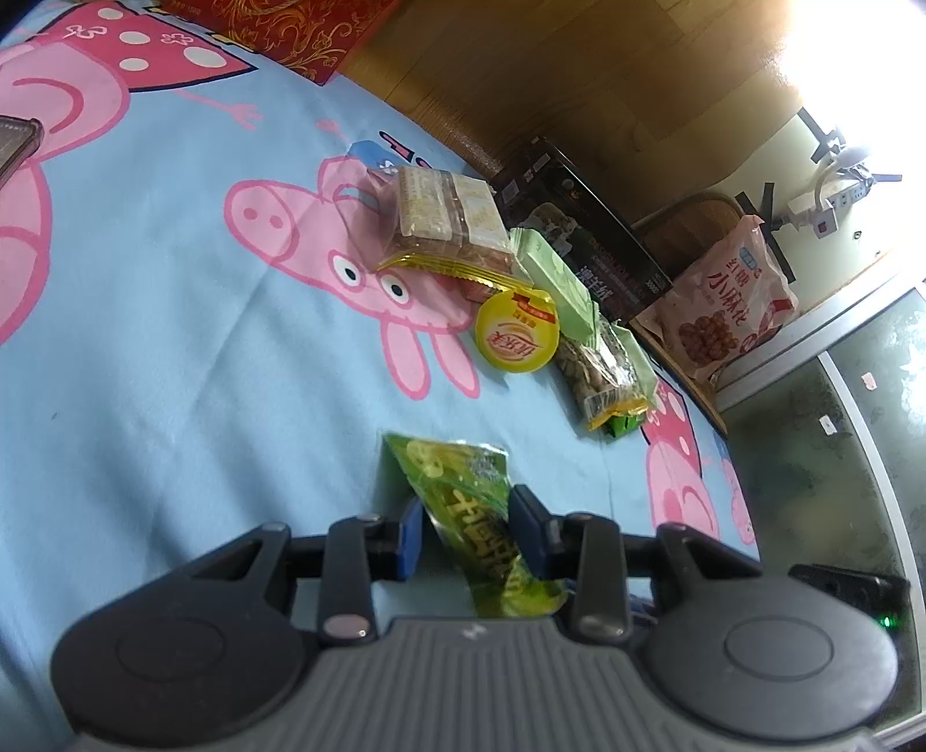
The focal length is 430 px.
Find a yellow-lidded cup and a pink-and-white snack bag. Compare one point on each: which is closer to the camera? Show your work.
Yellow-lidded cup: at (517, 339), depth ≈ 24.0 cm
Pink-and-white snack bag: at (724, 307), depth ≈ 51.8 cm
Compare the depths: 24.0 < 51.8
Closer: yellow-lidded cup
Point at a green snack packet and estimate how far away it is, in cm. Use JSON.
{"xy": [463, 509], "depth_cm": 14.0}
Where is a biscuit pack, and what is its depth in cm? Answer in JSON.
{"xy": [446, 226], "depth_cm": 21.7}
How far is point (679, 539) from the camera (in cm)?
8.1
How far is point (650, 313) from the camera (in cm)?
56.5
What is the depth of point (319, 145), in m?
0.236
